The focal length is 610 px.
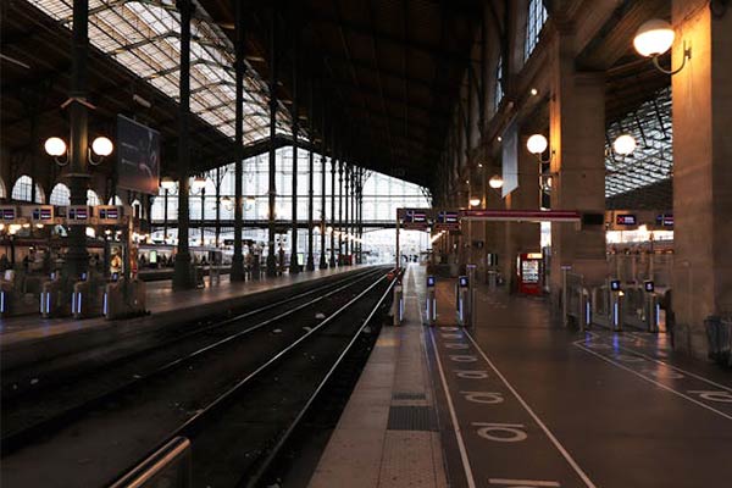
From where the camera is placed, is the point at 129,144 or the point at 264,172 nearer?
the point at 129,144

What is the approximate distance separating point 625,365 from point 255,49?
120 ft

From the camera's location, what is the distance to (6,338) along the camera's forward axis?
1108 cm

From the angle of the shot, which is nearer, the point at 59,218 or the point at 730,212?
the point at 730,212

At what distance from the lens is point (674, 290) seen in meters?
11.1

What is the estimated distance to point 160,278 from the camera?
4053 cm

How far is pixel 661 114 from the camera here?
120 feet

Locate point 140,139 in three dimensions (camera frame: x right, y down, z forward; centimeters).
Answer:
(-676, -313, 1830)

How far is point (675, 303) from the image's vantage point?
36.2 ft

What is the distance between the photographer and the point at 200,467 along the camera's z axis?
5988 millimetres

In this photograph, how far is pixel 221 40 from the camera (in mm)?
41562

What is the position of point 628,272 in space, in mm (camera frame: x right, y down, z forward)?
(7925, 864, 18359)

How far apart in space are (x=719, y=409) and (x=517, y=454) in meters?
3.20

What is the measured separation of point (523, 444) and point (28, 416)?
6.24m

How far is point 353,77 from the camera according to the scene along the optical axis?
44844mm

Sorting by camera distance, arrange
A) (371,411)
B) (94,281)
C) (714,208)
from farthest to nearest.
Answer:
(94,281) → (714,208) → (371,411)

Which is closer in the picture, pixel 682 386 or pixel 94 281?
pixel 682 386

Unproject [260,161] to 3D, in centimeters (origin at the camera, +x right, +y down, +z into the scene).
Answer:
(-1372, -1071, 7919)

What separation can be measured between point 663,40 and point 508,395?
226 inches

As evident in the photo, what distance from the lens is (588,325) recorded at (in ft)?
48.1

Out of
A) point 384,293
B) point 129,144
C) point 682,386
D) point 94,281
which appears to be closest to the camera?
point 682,386

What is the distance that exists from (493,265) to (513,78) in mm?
11123

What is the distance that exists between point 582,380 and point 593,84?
37.6 feet
